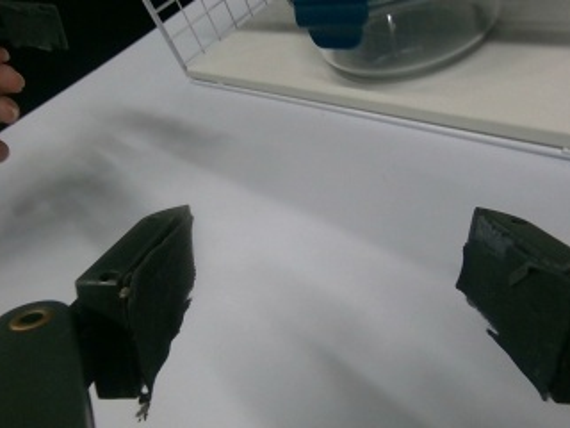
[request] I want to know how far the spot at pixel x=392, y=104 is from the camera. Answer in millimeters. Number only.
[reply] 243
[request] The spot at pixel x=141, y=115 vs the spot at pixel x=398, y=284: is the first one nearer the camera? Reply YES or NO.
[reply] NO.
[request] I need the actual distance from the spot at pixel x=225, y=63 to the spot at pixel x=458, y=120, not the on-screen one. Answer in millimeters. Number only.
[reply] 233
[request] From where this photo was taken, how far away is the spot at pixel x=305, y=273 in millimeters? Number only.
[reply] 197
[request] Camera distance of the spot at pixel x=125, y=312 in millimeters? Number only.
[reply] 64
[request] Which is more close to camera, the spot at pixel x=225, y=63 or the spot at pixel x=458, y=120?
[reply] spot at pixel x=458, y=120
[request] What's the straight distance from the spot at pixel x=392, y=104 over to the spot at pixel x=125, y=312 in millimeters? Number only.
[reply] 219
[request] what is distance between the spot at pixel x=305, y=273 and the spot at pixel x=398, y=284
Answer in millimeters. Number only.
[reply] 46
